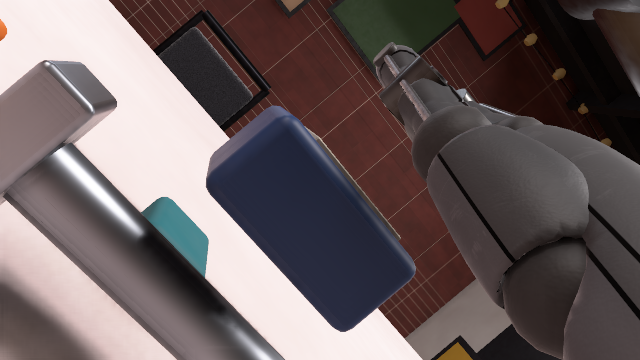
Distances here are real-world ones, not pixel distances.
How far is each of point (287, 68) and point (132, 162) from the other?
12.855 feet

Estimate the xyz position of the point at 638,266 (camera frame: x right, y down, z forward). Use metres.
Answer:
(0.040, 0.011, 0.065)

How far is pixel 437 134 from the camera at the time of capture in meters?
0.102

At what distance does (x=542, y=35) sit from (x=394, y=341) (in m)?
4.144

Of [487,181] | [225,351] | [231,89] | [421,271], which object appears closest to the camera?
[487,181]

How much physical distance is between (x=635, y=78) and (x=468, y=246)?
10.729ft

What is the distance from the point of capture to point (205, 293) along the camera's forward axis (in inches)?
6.89

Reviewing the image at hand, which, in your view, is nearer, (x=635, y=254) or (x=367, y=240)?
(x=635, y=254)

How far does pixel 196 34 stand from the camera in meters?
2.099

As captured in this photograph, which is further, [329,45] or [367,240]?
[329,45]

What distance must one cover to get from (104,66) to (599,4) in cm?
275.0

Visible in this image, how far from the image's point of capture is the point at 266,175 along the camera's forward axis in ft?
0.501

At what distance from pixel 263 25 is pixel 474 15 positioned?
175.4 cm

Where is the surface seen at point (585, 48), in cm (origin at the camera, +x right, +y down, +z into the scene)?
(209.2, -103.6, 408.1)

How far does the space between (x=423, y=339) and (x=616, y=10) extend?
10.495 ft

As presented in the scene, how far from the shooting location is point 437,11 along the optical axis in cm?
425.6

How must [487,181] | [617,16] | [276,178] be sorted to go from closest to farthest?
[487,181], [276,178], [617,16]

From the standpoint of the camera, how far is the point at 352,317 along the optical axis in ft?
0.549

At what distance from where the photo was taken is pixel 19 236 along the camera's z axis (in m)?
0.205

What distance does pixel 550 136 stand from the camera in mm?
101

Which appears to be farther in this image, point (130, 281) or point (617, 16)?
point (617, 16)

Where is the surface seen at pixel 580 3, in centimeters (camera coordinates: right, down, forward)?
(138.3, -93.7, 275.1)

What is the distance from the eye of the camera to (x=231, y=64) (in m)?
4.143
